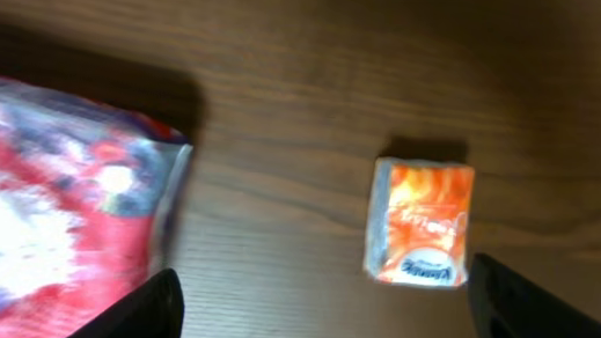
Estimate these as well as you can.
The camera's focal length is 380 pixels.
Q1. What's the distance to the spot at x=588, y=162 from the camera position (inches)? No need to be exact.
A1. 10 inches

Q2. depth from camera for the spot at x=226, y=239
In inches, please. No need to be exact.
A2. 9 inches

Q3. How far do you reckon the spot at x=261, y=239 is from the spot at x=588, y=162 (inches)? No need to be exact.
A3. 9 inches

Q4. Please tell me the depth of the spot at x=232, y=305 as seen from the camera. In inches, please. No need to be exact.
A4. 10 inches

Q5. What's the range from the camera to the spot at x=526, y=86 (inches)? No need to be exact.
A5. 9 inches

